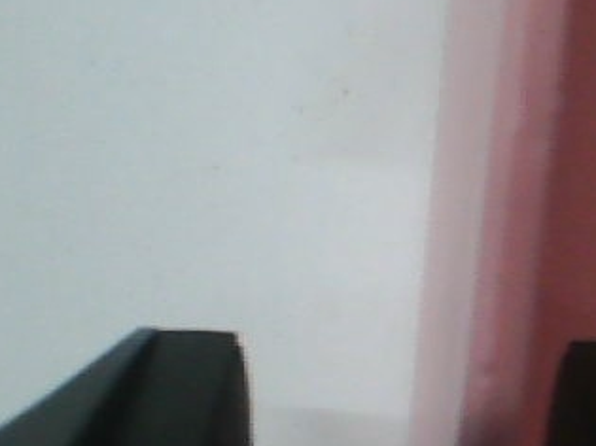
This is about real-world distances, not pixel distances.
(1) Measure how far the spot at <426, 439> and the spot at <131, 346> are from each other. Tell me briefly.
Solution: About 11.2 centimetres, straight-line.
(2) Depth of the spot at <131, 346> from the viewer? Answer in a sentence.
Solution: It's roughly 11.1 centimetres from the lens.
(3) Report the depth value at the spot at <209, 208>. Answer in a sentence.
Solution: That's 20.5 centimetres.
(4) distance camera the spot at <169, 33>
Answer in a sentence.
Solution: It's about 19.8 centimetres away.
(5) How far is the spot at <260, 352> from where the picture was taken? Answer in a sentence.
Solution: I'd say 21.0 centimetres.
(6) How far away from the viewer does the spot at <48, 240> sit? Tell me briefly.
Solution: Roughly 21.3 centimetres.
(7) How far from the camera would you say the spot at <156, 316> is? Tell me briefly.
Solution: Roughly 21.3 centimetres.
